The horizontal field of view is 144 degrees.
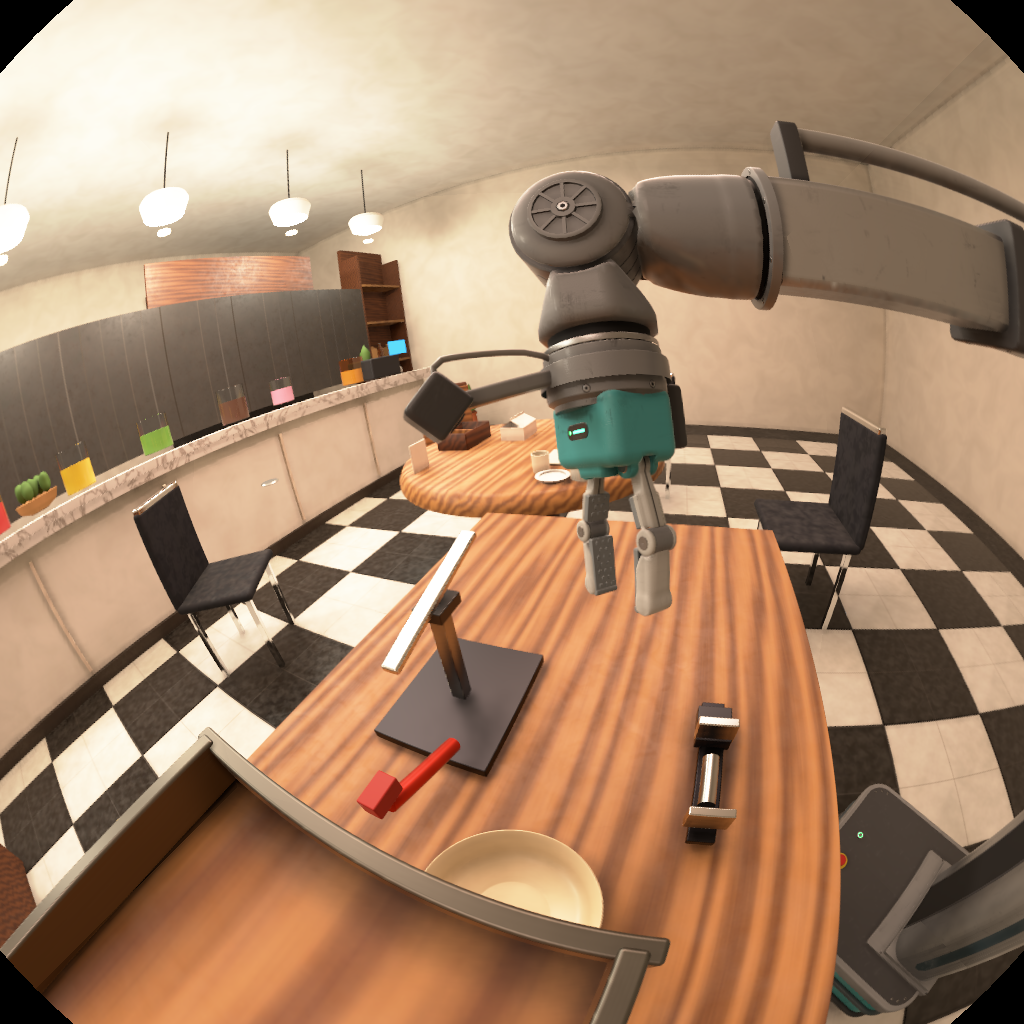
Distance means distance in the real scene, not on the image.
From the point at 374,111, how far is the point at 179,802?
4.770 meters

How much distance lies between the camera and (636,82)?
7.116 feet

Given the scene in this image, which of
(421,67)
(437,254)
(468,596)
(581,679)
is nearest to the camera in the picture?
(581,679)

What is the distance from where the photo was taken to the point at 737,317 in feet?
14.264

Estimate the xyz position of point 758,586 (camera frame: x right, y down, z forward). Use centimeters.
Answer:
(52.7, 15.9, 74.9)

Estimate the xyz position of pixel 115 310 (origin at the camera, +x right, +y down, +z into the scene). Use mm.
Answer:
(-5700, -2897, 3300)

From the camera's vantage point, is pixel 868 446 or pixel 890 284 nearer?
pixel 890 284

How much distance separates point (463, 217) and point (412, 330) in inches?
81.53

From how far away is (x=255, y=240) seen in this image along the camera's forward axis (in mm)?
4818

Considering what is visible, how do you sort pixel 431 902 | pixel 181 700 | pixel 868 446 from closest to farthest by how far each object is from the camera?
pixel 431 902
pixel 868 446
pixel 181 700

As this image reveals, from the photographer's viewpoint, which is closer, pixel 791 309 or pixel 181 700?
pixel 181 700

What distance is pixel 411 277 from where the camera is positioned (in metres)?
5.762

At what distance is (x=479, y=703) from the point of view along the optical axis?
572 millimetres

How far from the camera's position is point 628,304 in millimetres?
167

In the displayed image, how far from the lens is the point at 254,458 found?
2721 mm

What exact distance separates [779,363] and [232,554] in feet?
20.999

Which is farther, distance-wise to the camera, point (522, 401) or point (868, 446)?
point (522, 401)

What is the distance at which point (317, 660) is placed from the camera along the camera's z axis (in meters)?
1.801

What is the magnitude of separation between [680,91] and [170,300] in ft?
17.201

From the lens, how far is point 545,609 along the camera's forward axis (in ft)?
2.618

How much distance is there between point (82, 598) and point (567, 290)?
2.989 metres

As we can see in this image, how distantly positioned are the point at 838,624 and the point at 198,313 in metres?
5.207

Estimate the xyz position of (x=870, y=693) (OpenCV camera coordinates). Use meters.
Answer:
(1.490, 0.754, 1.099)
